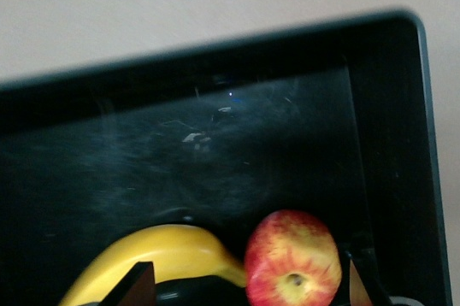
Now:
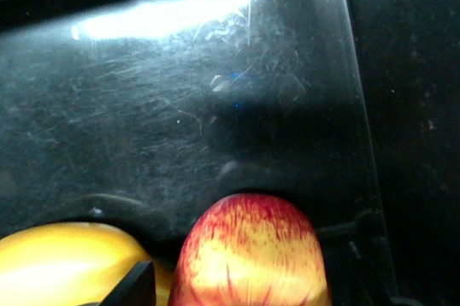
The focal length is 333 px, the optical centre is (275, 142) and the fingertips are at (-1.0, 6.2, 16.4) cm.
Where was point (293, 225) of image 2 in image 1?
[319, 228]
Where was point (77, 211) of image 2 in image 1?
[174, 217]
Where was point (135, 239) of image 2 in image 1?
[215, 236]
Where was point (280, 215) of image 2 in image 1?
[311, 222]
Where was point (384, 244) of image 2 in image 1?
[371, 252]
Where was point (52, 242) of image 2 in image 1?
[172, 234]
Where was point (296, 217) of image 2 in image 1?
[320, 224]
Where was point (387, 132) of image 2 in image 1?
[374, 175]
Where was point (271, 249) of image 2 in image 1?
[309, 239]
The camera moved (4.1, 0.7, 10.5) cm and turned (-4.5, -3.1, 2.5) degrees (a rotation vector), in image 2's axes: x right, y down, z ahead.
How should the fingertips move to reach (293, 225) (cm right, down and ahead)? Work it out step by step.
In image 1: (319, 228)
Lens distortion: small
Without the rotation = (319, 228) rotated by (4.5, 3.1, -2.5) degrees = (340, 199)
Disparity in x = 340 - 293 = 47 px
Pixels from centre = 340 - 275 = 65 px
Depth = (focal length * move right - pixels from centre * move ahead) / disparity = (333 * 4.1 - 65 * 10.5) / 47 = (1365.3 - 682.5) / 47 = 682.8 / 47 = 14.5 cm
Right of the camera = (x - centre x) * depth / focal length = (293 - 275) * 14.5 / 333 = 0.8 cm
Down from the camera = (y - centre y) * depth / focal length = (225 - 142) * 14.5 / 333 = 3.6 cm
From the fingertips = (right, down, depth) - fingertips = (0.8, 3.6, 14.5) - (-1.0, 6.2, 16.4) = (1.8, -2.6, -1.9) cm
Between the fingers? no
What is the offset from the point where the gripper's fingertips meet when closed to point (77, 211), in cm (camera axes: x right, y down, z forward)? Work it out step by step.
In image 1: (174, 217)
Lens distortion: small
Without the rotation = (174, 217) rotated by (4.5, 3.1, -2.5) degrees = (197, 193)
Disparity in x = 197 - 77 = 120 px
Pixels from centre = 197 - 275 = -78 px
Depth = (focal length * move right - pixels from centre * move ahead) / disparity = (333 * 4.1 - (-78) * 10.5) / 120 = (1365.3 - (-819)) / 120 = 2184.3 / 120 = 18.2 cm
Right of the camera ~ -11.0 cm
Down from the camera ~ 3.8 cm
From the fingertips = (right, down, depth) - fingertips = (-11.0, 3.8, 18.2) - (-1.0, 6.2, 16.4) = (-10.0, -2.4, 1.8) cm
Between the fingers? no
